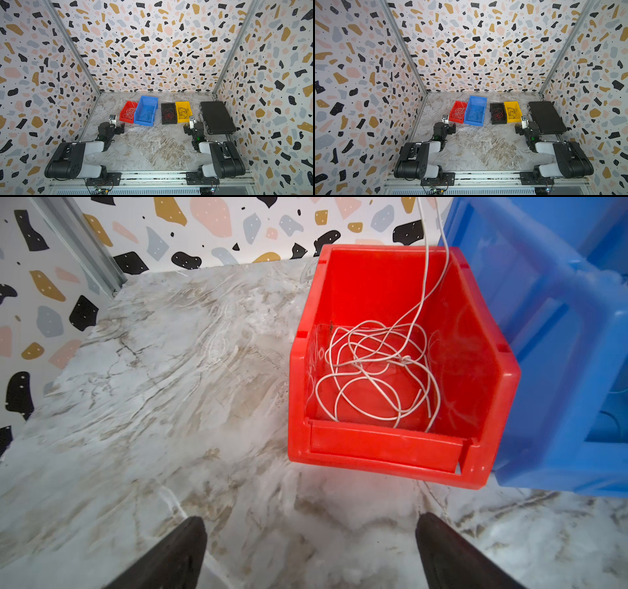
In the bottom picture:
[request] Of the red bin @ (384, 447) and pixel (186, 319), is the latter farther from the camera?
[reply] Yes
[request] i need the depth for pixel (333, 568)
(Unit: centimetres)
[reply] Around 13 centimetres.
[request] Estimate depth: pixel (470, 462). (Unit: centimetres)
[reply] Estimated at 12 centimetres.
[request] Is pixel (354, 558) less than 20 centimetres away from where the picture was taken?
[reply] Yes
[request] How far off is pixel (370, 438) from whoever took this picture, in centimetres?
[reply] I'd estimate 13 centimetres.
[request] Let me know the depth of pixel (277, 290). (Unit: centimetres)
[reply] 32 centimetres from the camera.
